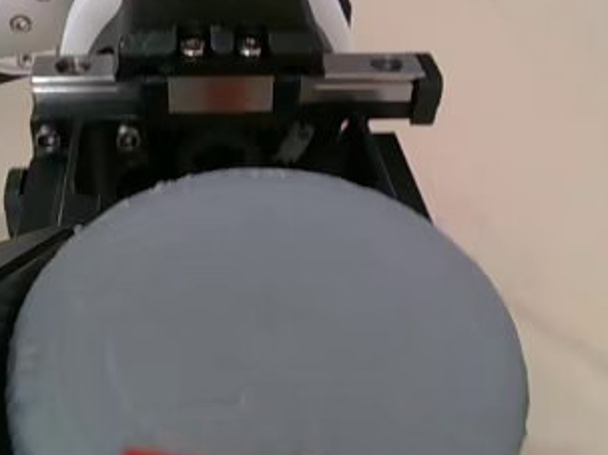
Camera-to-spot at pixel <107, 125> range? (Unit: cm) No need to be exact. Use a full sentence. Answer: From the look of it, the spot at pixel <107, 125> is 14 centimeters from the camera.
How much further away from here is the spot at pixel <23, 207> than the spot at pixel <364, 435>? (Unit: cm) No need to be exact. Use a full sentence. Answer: Depth-wise, the spot at pixel <23, 207> exceeds the spot at pixel <364, 435> by 7 centimeters.
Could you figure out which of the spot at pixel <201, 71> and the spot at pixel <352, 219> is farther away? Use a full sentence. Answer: Of the spot at pixel <201, 71> and the spot at pixel <352, 219>, the one sitting further away is the spot at pixel <201, 71>.
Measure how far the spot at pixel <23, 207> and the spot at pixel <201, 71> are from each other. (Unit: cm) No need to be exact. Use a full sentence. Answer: The estimated distance from the spot at pixel <201, 71> to the spot at pixel <23, 207> is 4 centimeters.
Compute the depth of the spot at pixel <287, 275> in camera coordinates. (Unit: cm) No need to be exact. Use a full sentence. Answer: The spot at pixel <287, 275> has a depth from the camera of 8 centimeters.
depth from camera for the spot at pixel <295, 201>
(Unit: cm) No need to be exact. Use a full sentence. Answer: Seen from the camera, the spot at pixel <295, 201> lies at a depth of 9 centimeters.
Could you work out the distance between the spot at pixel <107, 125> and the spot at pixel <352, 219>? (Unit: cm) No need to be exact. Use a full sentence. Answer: The 3D distance between the spot at pixel <107, 125> and the spot at pixel <352, 219> comes to 7 centimeters.
